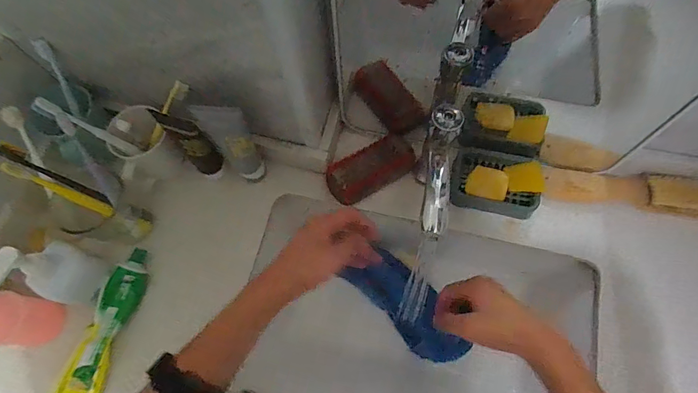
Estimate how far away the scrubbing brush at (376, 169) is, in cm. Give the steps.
Opposite edges: (329, 191), (412, 148)
Physical size across the line of sight ≈ 13.4 cm
Apparent size = √((412 - 329)² + (191 - 148)²) = 93 px
Focal length ≈ 400 px
Depth = focal length · physical size / apparent size = 400 · 13.4 / 93 = 57.6 cm
